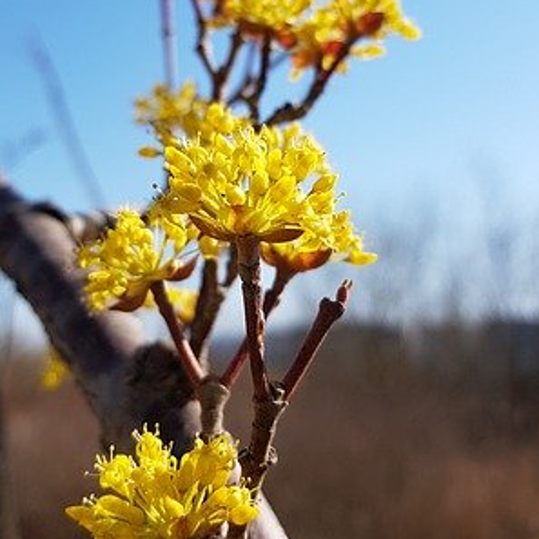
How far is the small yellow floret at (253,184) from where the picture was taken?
205 millimeters.
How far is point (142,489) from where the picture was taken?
207 millimeters.
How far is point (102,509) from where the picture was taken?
206 millimeters.
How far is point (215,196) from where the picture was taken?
206 millimeters.
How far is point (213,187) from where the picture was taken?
205 millimeters.
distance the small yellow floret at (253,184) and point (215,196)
5 millimeters.
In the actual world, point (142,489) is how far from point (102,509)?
5 millimeters.
